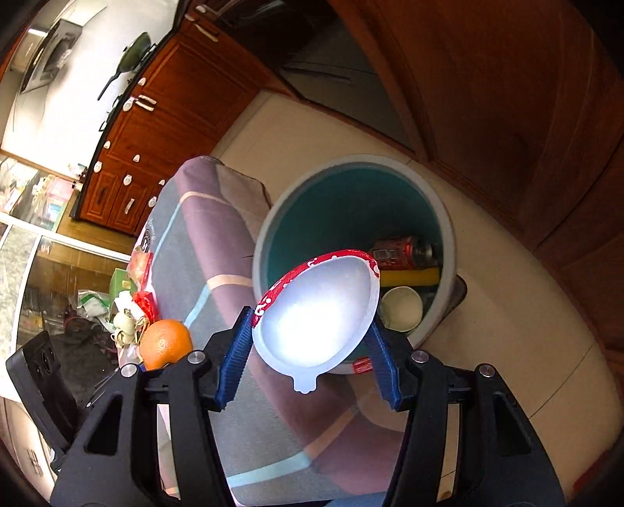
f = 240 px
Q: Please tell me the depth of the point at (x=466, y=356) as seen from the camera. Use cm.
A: 45.1 centimeters
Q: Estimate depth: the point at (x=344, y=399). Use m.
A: 0.239 meters
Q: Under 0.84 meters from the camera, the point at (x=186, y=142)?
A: No
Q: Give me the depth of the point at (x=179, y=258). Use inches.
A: 12.8 inches
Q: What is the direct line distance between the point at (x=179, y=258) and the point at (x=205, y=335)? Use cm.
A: 14.0 centimeters
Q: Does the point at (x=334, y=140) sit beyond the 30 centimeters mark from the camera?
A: Yes
